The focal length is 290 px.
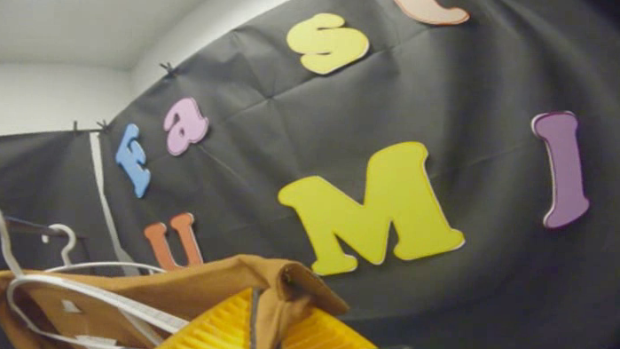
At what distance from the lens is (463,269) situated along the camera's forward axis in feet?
1.647

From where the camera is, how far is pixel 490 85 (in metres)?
0.459

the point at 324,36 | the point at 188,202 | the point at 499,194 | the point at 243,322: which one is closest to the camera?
the point at 243,322

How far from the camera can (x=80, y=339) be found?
12.8 centimetres

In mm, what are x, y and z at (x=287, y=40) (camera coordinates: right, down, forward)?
(-42, -391, 648)

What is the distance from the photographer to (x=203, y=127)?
2.530ft

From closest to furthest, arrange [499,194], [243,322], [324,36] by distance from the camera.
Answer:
[243,322] → [499,194] → [324,36]

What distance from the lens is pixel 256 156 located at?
706 mm

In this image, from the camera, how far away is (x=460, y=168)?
0.498 m

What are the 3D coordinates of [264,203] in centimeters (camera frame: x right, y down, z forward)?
(-11.4, 8.5, 70.5)

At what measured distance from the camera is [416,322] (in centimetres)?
55.5

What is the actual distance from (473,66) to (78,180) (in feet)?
4.615

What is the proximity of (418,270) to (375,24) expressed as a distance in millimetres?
631

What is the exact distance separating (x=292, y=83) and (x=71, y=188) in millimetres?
1005

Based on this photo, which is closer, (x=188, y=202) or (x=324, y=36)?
(x=324, y=36)

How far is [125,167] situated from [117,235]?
1.236ft

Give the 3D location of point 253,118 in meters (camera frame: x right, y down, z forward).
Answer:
(-0.143, -0.166, 0.706)

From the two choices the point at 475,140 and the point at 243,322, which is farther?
the point at 475,140

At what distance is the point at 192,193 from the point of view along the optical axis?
81.5cm

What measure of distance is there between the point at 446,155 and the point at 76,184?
1298mm

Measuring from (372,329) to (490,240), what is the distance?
37.6cm

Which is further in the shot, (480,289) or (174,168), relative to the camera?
(174,168)

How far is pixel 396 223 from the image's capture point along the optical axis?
569 millimetres
